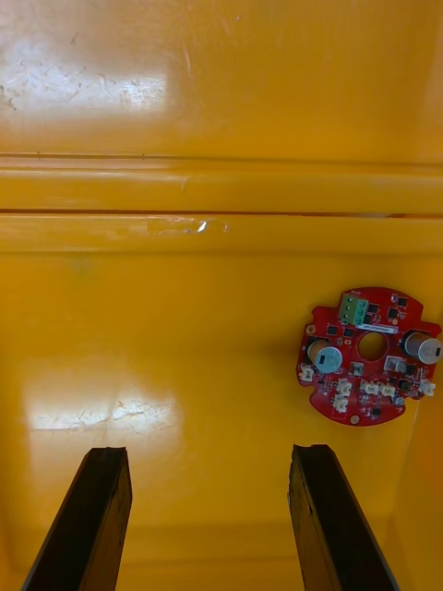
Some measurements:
The yellow bin at pixel 185,111 from pixel 209,501, distance? Measure in millimetres. A rough figure will do.
268 millimeters
Depth check: is the yellow bin at pixel 185,111 in front of pixel 209,501 from the camera's point of view?
yes
Pixel 425,428 further away than pixel 56,100?
yes
How far does pixel 315,114 lie from the point of view of this shot? Measure in millimetres. A rough figure will do.
190 millimeters
